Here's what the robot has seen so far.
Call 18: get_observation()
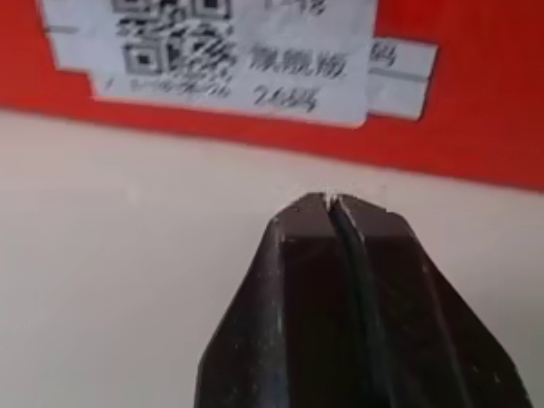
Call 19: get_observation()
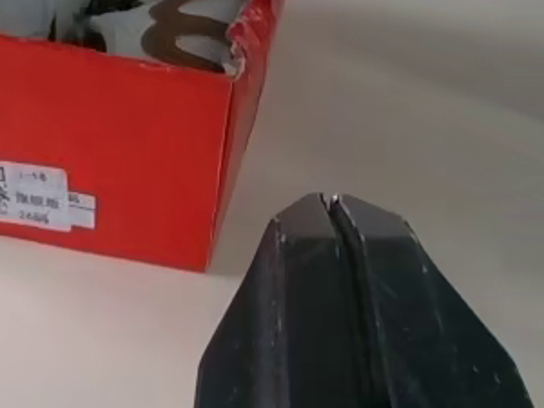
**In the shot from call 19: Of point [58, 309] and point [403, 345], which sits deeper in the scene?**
point [58, 309]

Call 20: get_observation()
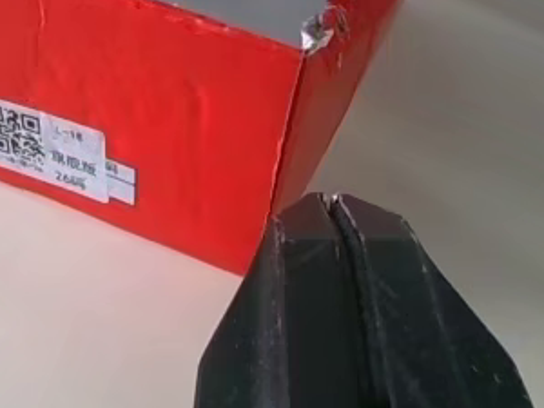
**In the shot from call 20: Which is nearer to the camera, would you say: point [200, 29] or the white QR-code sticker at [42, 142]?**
point [200, 29]

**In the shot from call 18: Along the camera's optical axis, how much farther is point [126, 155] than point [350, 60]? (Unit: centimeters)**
approximately 2.5 centimetres

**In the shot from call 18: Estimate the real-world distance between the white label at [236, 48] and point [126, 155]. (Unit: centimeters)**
approximately 3.6 centimetres

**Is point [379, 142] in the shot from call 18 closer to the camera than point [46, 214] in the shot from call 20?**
yes

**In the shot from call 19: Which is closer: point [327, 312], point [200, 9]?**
point [327, 312]

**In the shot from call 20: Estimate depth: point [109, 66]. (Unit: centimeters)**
approximately 18.3 centimetres

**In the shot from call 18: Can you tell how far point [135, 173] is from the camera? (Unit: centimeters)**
approximately 14.3 centimetres

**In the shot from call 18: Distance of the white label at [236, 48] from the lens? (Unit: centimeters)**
approximately 12.4 centimetres

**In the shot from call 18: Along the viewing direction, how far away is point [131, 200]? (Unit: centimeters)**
approximately 13.9 centimetres

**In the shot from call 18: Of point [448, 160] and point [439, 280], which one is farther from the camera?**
point [448, 160]

